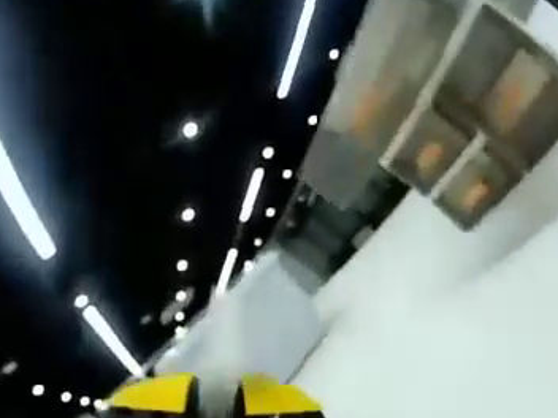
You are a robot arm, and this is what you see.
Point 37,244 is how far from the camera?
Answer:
2.14 metres.
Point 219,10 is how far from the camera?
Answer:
2.62 metres.
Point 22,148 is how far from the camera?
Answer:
1.94 metres.
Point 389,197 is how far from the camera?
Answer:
5.50 metres.
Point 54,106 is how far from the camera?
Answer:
1.98 metres.
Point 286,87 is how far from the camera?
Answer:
4.25 metres.
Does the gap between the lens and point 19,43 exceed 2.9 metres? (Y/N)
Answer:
N.
